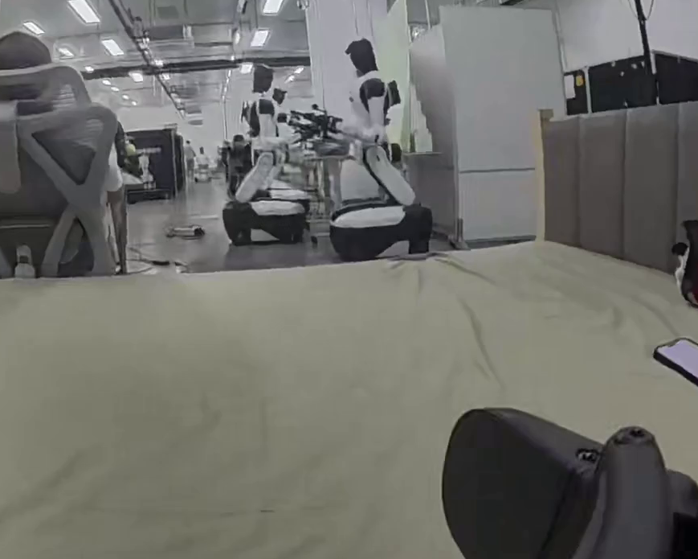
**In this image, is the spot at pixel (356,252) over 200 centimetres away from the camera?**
yes

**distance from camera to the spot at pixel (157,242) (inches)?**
153.1 inches

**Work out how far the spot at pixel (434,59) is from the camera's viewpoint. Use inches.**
129.3 inches

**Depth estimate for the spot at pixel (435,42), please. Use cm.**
318.9 centimetres

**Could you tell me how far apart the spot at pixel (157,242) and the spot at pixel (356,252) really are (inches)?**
76.3 inches

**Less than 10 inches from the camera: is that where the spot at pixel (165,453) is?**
no

